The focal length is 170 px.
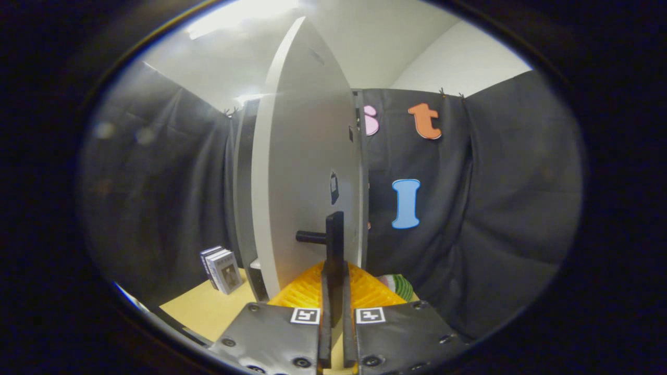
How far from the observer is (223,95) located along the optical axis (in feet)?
5.23

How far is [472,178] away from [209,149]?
1.70 metres

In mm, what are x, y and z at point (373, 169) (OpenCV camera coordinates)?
(198, -159, 913)

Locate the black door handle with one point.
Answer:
[333,237]

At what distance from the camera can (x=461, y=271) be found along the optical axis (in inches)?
30.51

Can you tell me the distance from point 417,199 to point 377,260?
0.48m

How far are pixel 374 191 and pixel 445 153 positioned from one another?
50.3 cm

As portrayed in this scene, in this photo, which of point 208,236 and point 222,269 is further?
point 208,236

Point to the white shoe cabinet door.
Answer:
(302, 172)

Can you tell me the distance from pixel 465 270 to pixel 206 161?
1.83m

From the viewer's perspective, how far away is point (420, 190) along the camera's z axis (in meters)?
0.88

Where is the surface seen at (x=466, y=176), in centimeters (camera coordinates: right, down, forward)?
(79.2, -12.7, 82.7)

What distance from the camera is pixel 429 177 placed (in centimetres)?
86.8

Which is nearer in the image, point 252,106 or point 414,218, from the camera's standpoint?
point 252,106

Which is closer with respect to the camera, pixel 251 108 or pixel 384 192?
pixel 251 108

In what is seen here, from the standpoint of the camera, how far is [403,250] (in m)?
0.93

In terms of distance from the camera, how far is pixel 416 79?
1279 mm

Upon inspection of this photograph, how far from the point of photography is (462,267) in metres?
0.77

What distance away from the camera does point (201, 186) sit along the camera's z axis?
80.7cm
